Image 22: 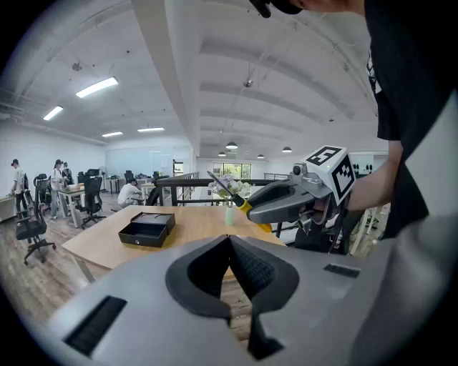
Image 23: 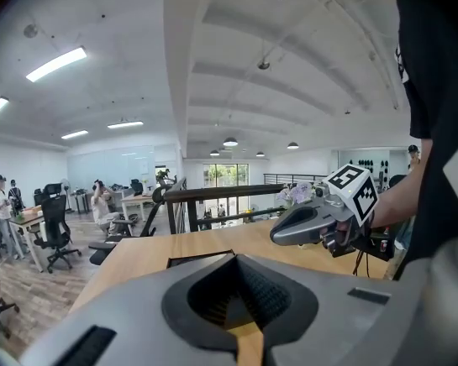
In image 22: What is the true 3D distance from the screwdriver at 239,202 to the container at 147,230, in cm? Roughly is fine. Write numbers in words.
sixty-six centimetres
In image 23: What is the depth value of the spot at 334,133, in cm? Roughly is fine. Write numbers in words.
four hundred fifty-four centimetres
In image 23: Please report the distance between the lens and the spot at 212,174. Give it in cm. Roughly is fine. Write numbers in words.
six hundred sixty-six centimetres
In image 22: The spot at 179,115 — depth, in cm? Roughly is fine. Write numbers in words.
one hundred seventy-eight centimetres
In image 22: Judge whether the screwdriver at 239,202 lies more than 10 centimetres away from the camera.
yep
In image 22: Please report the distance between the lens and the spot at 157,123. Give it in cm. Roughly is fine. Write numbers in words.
four hundred forty-two centimetres
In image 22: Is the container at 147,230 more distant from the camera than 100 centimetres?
nope
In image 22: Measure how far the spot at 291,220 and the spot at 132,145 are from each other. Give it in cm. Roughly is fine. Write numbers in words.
six hundred eighty-five centimetres
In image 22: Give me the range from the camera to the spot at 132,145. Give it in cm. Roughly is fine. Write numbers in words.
four hundred thirty-three centimetres
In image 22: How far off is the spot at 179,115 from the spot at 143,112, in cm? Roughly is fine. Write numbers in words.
three hundred fifty-five centimetres
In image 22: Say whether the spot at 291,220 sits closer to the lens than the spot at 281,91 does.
yep
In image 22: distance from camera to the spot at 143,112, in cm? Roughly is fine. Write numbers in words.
three hundred thirty-seven centimetres
